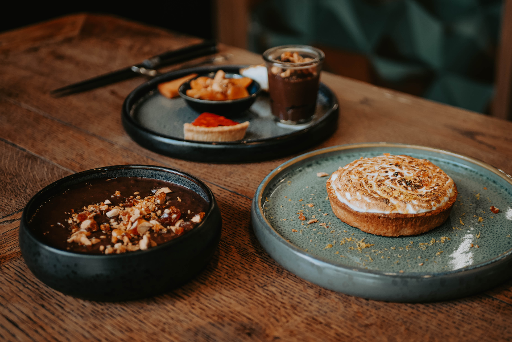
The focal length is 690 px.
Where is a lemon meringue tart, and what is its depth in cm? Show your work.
Pixel: (391, 195)
Endpoints: (327, 192), (456, 198)
Size in pixels = √((456 - 327)² + (198 - 192)²) = 129 px
True size ≈ 9.9 cm
Distance from the camera = focal length · true size / size in pixels = 690 · 9.9 / 129 = 53.0 cm
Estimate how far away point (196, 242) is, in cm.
47.9
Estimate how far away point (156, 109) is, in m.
0.738
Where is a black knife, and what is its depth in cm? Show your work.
Pixel: (144, 64)
Endpoints: (52, 95), (216, 45)
Size in pixels = √((216 - 52)² + (95 - 45)²) = 171 px
True size ≈ 21.8 cm
Distance from the camera = focal length · true size / size in pixels = 690 · 21.8 / 171 = 88.0 cm
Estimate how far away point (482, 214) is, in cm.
54.5
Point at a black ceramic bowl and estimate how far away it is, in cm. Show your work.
Pixel: (128, 264)
Endpoints: (24, 259), (219, 233)
Size in pixels = √((219 - 24)² + (259 - 233)²) = 197 px
True size ≈ 13.4 cm
Distance from the camera = focal length · true size / size in pixels = 690 · 13.4 / 197 = 46.9 cm
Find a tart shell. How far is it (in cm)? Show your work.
Pixel: (391, 219)
Endpoints: (334, 214), (445, 220)
Size in pixels = √((445 - 334)² + (220 - 214)²) = 111 px
True size ≈ 8.4 cm
Distance from the camera = focal length · true size / size in pixels = 690 · 8.4 / 111 = 52.2 cm
